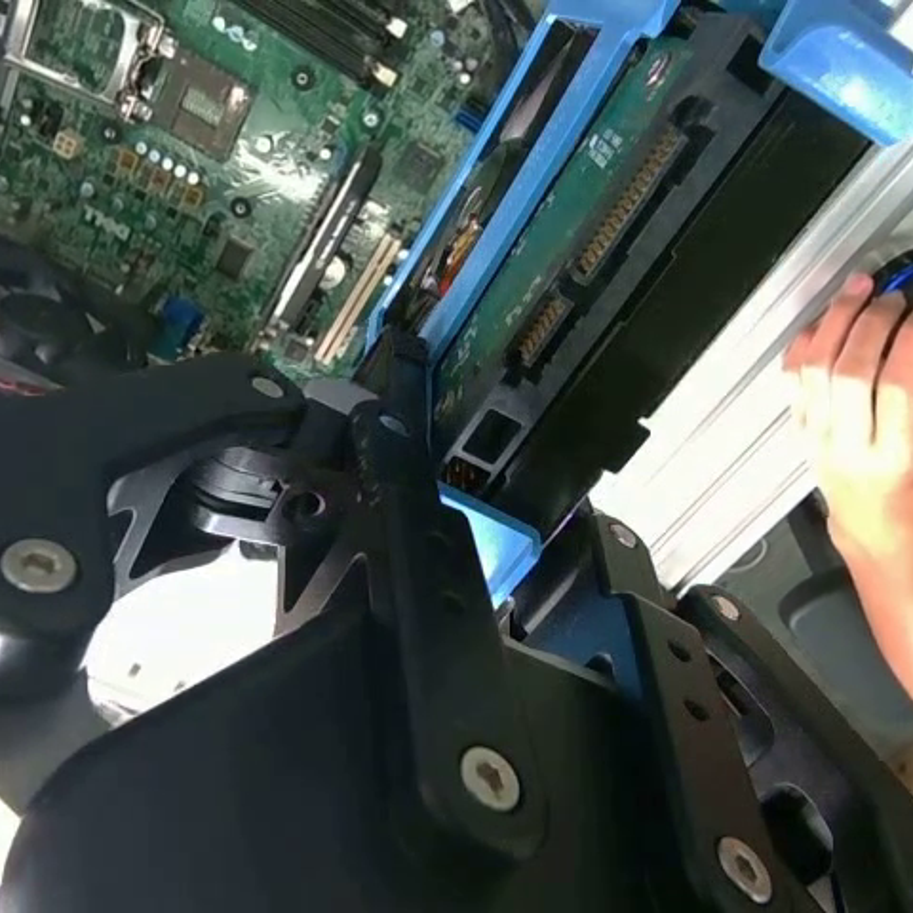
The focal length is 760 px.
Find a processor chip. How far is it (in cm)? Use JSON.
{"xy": [204, 103], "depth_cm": 38.0}
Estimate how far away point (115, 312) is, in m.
0.373
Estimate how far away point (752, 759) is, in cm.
10.4
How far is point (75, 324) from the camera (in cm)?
34.8
